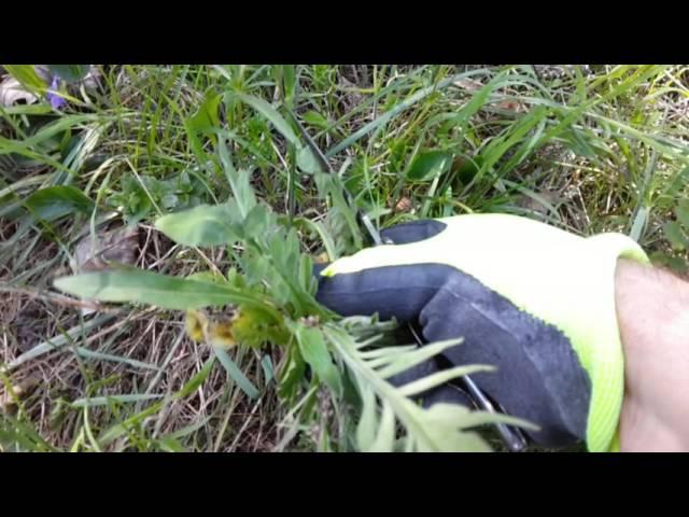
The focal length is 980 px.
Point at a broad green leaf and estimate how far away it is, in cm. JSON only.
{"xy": [152, 289], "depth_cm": 38.7}
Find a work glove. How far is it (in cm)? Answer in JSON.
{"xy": [504, 315], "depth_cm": 42.7}
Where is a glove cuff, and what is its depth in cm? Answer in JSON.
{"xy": [603, 335], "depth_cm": 42.1}
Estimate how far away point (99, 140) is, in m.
0.539
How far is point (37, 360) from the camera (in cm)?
51.1
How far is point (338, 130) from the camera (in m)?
0.543
